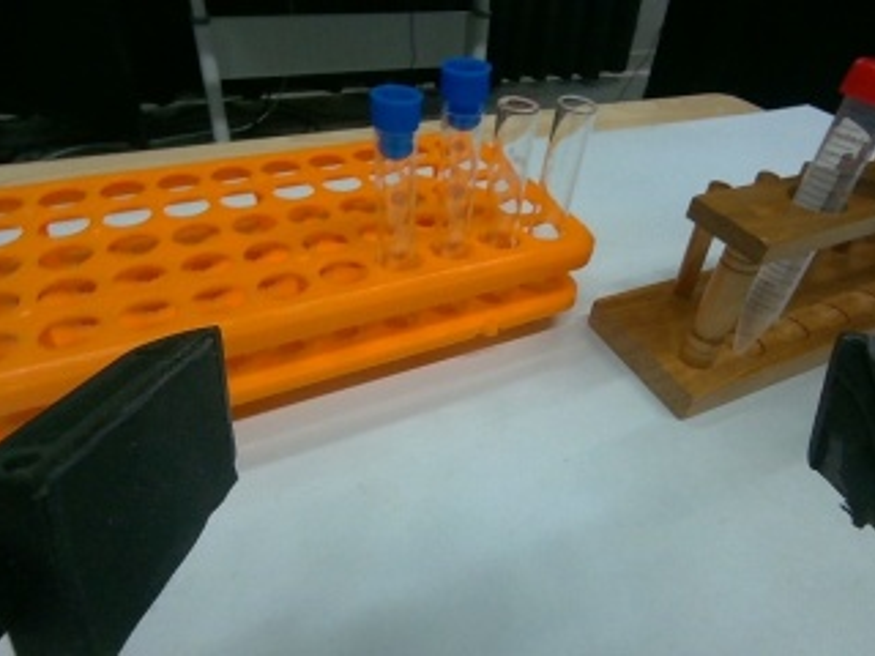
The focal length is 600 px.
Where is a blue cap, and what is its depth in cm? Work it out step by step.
Pixel: (466, 72)
Opposite edges: (466, 58), (466, 127)
Span in the image = 127 − 58 = 69 px
True span ≈ 2.2 cm
Depth = focal length × true span / span in the image = 600 × 2.2 / 69 = 19.1 cm
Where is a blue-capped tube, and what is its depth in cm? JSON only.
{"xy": [397, 99], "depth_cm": 19.1}
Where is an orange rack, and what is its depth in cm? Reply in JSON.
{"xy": [75, 266], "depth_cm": 21.1}
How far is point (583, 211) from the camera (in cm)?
37.4
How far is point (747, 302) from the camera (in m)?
0.242
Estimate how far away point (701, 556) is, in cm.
19.8
